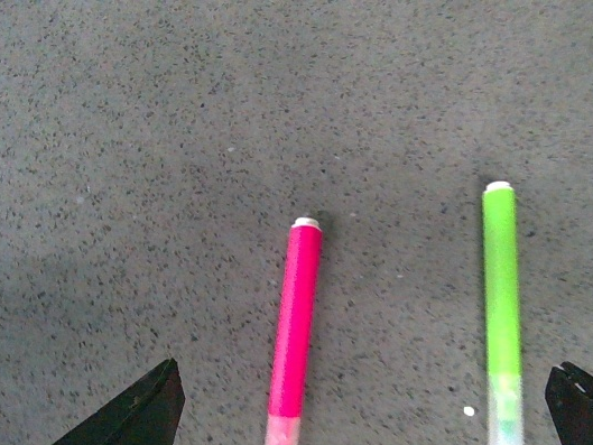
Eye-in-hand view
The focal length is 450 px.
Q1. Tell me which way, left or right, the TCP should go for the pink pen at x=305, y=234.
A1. Left

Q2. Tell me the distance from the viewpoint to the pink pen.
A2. ~21.8 cm

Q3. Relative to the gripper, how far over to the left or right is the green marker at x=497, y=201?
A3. Right: 7.9 cm

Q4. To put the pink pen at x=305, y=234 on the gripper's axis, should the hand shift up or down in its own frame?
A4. Down

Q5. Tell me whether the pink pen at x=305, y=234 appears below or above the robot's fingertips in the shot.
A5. Above

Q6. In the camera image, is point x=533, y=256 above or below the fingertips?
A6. Above

